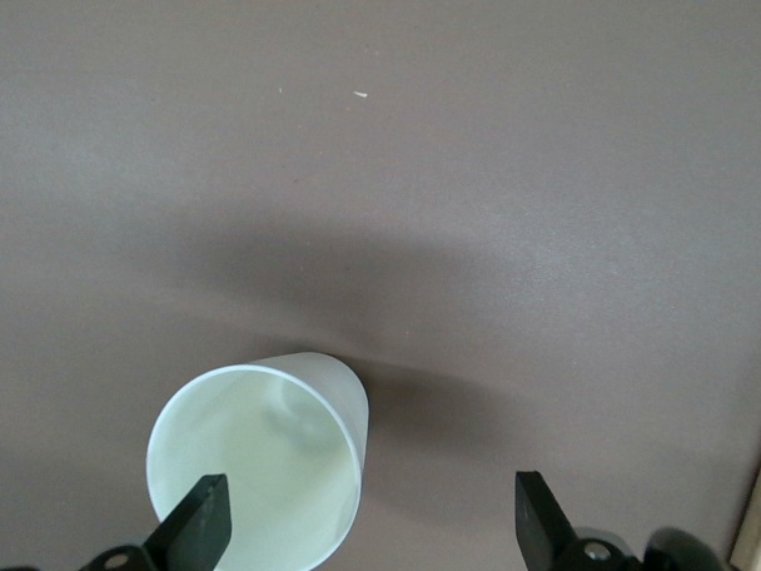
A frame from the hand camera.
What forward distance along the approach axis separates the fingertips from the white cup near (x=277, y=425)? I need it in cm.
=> ~7.6 cm
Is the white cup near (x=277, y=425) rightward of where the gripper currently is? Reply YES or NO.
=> NO
